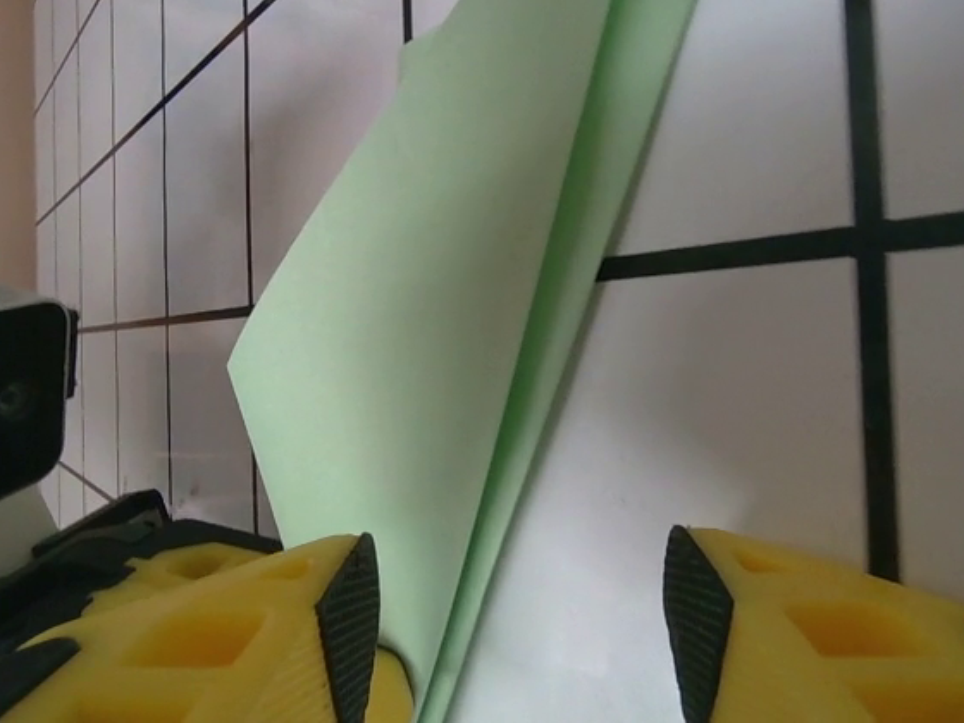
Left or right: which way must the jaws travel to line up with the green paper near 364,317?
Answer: left
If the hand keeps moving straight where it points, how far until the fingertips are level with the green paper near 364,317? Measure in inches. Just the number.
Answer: 1.8
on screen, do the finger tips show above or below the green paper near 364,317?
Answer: below
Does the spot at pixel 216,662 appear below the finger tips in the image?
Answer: yes
